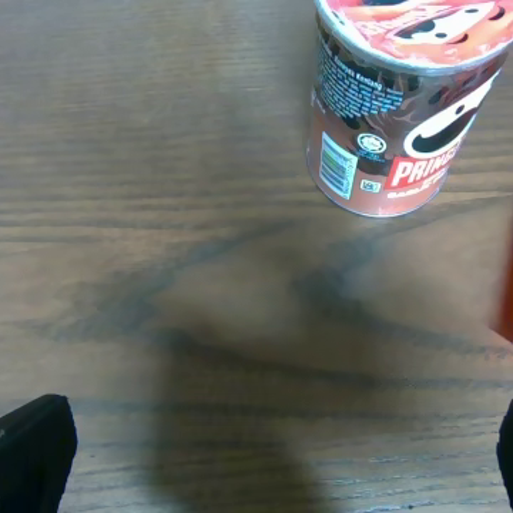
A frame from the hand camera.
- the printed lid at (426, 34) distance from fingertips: 4 inches
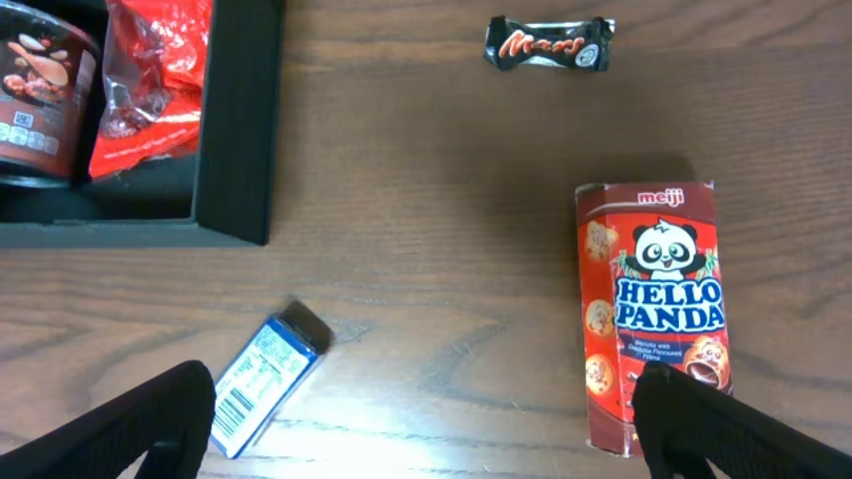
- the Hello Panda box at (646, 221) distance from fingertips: 7 inches
